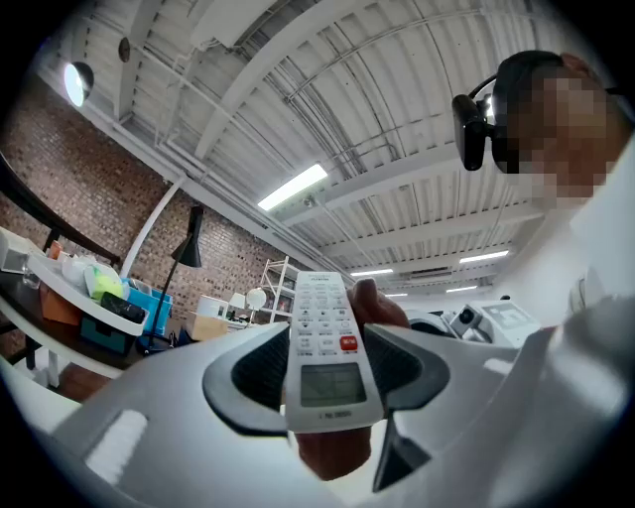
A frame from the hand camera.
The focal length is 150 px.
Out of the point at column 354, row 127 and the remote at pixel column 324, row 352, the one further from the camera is the point at column 354, row 127.
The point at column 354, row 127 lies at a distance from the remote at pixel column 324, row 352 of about 2.12 meters.
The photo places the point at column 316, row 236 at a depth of 3.76 meters.
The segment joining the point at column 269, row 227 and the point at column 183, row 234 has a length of 1.63 meters.
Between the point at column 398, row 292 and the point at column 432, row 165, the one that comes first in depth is the point at column 432, row 165.
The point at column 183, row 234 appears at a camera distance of 1.81 meters.
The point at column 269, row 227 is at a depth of 3.08 meters.
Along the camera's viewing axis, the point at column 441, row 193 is 2.03 meters out.
